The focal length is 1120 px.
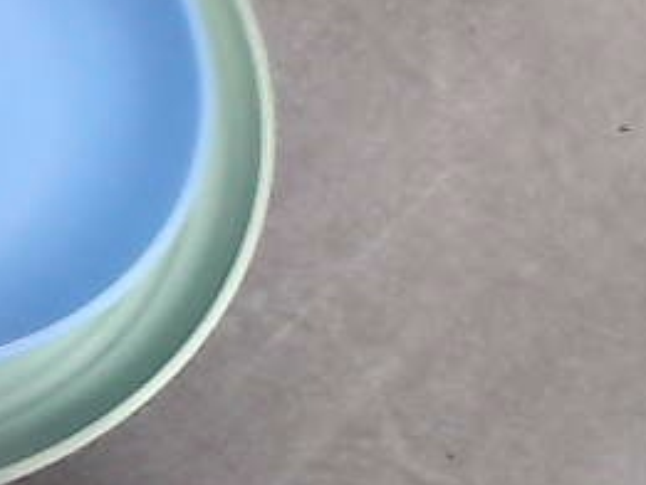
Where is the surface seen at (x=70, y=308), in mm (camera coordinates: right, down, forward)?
(-58, 15, 267)

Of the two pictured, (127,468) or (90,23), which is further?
(127,468)

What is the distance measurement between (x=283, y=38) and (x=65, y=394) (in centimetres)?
17.1

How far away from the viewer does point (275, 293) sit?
0.352 metres

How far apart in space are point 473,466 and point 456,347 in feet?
0.132

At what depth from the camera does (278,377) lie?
34.0cm

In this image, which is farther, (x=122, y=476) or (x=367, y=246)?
(x=367, y=246)

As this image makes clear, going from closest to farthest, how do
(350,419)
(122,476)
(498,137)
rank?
(122,476)
(350,419)
(498,137)

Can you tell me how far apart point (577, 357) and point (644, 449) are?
3.8cm

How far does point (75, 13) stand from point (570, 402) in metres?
0.195

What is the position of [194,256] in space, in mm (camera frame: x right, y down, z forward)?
(-33, 4, 300)

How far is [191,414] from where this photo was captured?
32.6cm

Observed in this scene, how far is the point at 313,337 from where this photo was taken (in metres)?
0.349

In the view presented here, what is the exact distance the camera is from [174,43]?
28.2 centimetres

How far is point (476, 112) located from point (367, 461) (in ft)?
0.470

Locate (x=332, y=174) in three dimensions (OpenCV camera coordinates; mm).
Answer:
(3, -23, 380)

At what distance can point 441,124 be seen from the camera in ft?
1.325

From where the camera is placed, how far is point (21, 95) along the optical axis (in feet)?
0.959

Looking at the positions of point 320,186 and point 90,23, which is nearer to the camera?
point 90,23

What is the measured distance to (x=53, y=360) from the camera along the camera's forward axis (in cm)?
27.5

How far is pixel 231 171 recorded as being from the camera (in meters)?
0.318

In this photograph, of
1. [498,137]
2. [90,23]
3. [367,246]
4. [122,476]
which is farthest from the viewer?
[498,137]

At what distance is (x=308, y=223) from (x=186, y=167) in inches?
3.89
